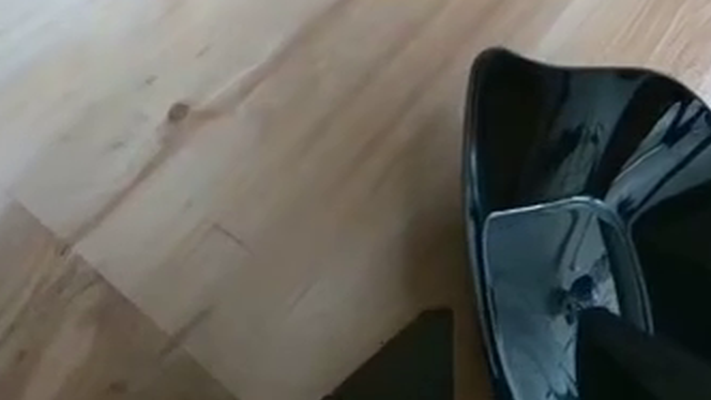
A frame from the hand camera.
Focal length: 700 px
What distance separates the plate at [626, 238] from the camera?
That's 0.128 meters.
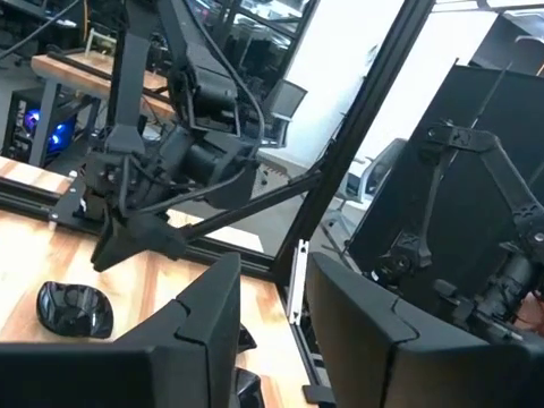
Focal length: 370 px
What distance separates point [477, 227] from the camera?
That's 2.150 meters.
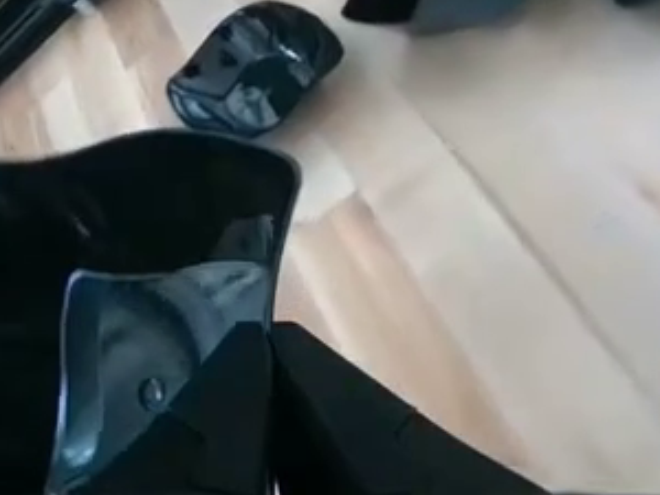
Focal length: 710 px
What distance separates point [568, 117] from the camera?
That's 0.314 meters.
